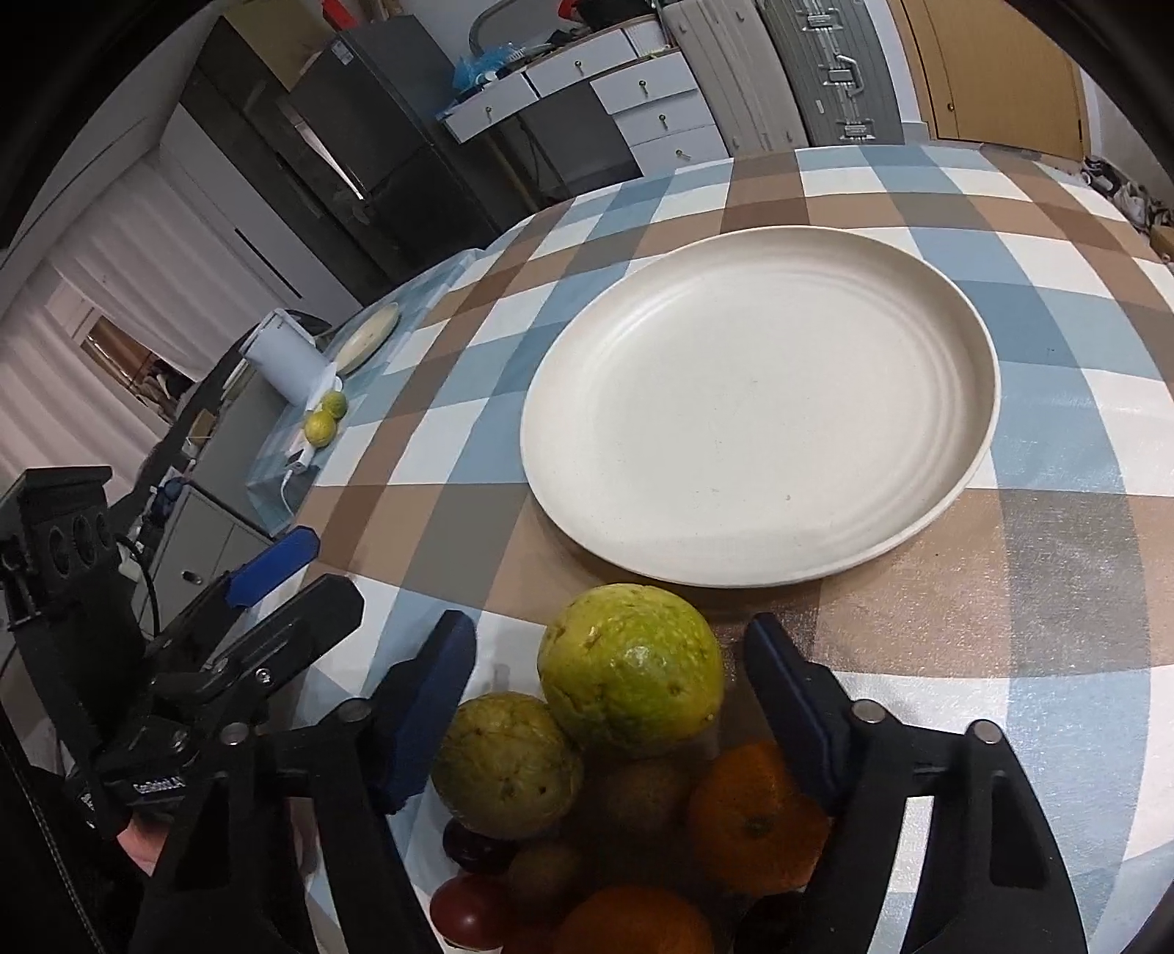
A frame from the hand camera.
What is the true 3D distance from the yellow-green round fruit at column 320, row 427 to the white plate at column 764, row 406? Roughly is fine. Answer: about 68 cm
